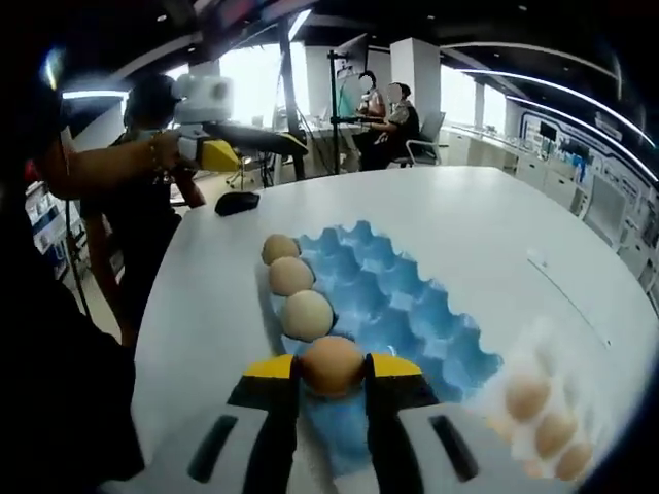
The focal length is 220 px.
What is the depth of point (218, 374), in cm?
15.3
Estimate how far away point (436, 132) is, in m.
1.659
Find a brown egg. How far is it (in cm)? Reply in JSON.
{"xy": [333, 362], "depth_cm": 9.8}
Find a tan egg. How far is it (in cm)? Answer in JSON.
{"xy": [307, 314], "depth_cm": 14.8}
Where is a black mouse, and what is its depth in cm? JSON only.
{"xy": [232, 203], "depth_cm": 40.0}
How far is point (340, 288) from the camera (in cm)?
19.1
